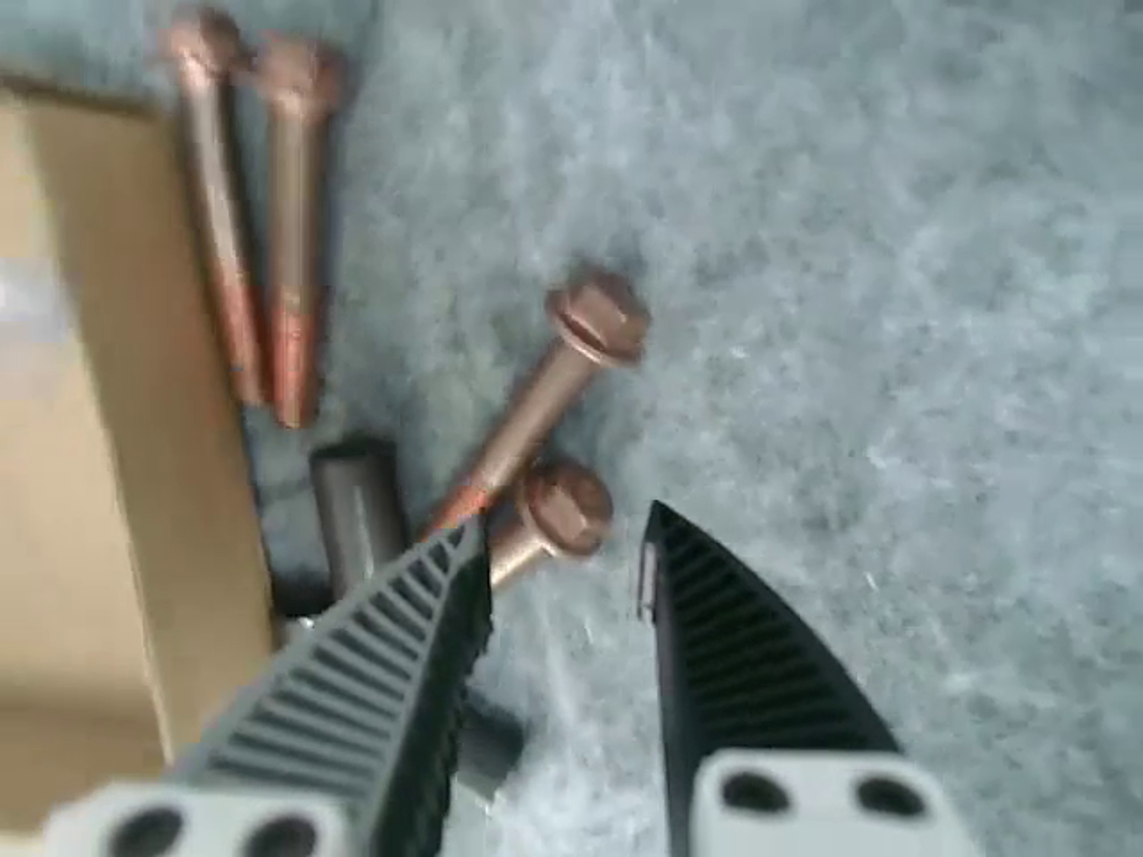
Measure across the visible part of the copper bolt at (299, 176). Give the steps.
Real size ≈ 7.8 cm
Opposite edges: (299, 38), (299, 425)
Size in the image = 425 - 38 = 387 px
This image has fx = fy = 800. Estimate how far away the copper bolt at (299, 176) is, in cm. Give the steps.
Distance = focal length × real size / size in the image = 800 × 7.8 / 387 = 16.1 cm
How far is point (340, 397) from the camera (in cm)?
17.4
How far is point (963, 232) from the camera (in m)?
0.132
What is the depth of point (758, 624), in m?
0.098
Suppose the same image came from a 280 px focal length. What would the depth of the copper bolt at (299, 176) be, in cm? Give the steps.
Distance = focal length × real size / size in the image = 280 × 7.8 / 387 = 5.6 cm
